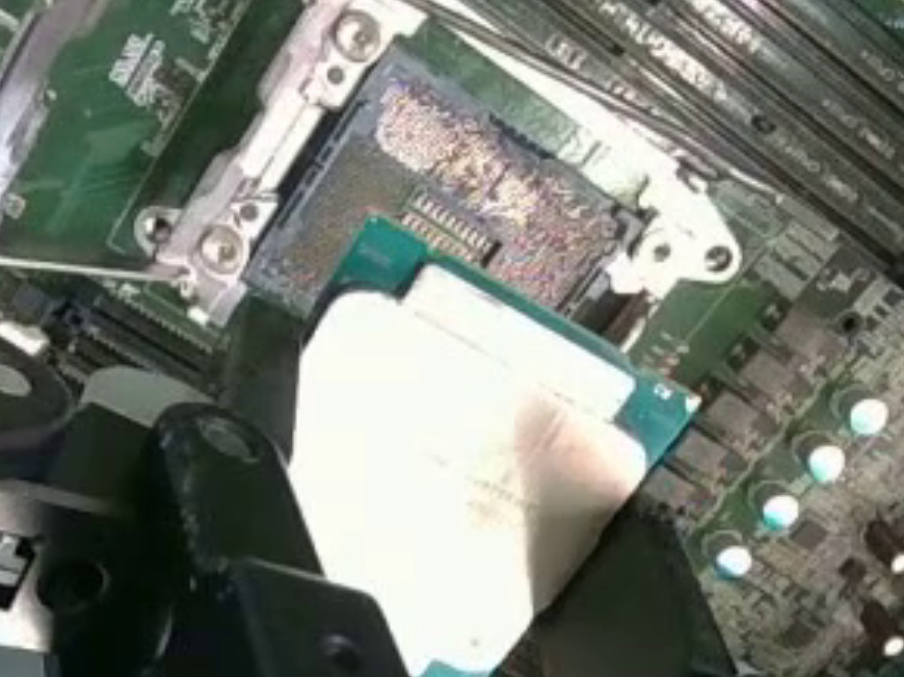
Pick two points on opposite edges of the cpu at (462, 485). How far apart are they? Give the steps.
Physical size ≈ 4.0 cm
Opposite edges: (300, 387), (582, 559)
Apparent size = √((582 - 300)² + (559 - 387)²) = 330 px
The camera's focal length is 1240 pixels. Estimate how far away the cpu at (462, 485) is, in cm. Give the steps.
Depth = focal length · physical size / apparent size = 1240 · 4.0 / 330 = 15.0 cm
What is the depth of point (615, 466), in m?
0.144
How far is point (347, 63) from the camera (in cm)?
22.1
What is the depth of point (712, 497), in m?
0.268
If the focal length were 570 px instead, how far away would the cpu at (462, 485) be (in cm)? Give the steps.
Depth = focal length · physical size / apparent size = 570 · 4.0 / 330 = 6.9 cm
